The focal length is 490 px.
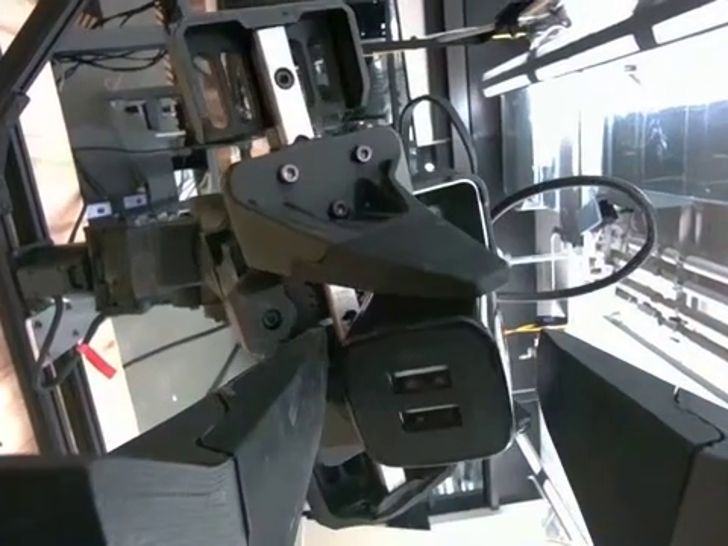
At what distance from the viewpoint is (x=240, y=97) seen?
154 mm

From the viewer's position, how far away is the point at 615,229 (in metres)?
3.194

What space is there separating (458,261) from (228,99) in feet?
0.303

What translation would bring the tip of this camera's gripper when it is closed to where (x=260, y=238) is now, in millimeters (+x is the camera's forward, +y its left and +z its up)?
(27, 45, 27)

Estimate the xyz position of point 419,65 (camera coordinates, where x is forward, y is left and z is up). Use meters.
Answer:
(4.522, -0.514, 1.902)

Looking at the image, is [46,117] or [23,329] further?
[46,117]

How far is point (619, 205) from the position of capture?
3.017 metres

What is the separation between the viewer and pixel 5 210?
0.472 m

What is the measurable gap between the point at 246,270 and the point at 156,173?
2.483 metres

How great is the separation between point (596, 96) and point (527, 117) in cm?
98.8

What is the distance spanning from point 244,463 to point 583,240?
3.769 metres

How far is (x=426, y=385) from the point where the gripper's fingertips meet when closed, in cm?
1.0

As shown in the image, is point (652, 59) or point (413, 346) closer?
point (413, 346)

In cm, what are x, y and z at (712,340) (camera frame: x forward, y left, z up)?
(247.6, -182.7, -35.5)

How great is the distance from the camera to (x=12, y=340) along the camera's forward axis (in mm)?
484

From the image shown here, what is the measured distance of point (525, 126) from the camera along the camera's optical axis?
3.864 meters

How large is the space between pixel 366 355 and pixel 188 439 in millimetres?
47

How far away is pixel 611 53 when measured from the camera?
2131 millimetres

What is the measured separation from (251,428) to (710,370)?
3.112m

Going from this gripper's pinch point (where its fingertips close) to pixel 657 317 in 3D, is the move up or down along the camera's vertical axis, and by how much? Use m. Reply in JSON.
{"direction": "down", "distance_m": 0.259}

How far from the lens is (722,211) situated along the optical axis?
2.184 meters

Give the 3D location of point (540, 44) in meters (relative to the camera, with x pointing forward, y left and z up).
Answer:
(2.970, -1.088, 1.404)

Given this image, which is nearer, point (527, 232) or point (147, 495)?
point (147, 495)

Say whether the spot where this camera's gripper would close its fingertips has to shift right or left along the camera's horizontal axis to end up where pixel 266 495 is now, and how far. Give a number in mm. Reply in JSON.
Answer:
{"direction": "left", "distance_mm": 31}

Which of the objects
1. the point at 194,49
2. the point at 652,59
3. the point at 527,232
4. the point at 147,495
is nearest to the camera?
the point at 147,495

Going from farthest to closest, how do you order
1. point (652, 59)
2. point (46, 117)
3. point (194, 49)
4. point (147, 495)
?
point (652, 59) → point (46, 117) → point (194, 49) → point (147, 495)

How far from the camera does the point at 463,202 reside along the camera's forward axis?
20.9 centimetres
